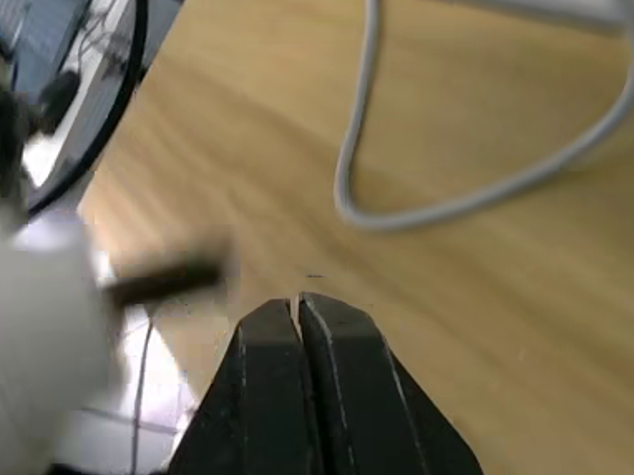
| pixel (448, 241) distance from pixel (404, 34) (cm) | 15.0 |
| measured distance pixel (253, 424) to pixel (601, 118) (cm) | 27.5 |
| depth of pixel (394, 472) (cm) | 6.3 |
| lens-to-pixel (448, 241) distance (cm) | 33.0 |
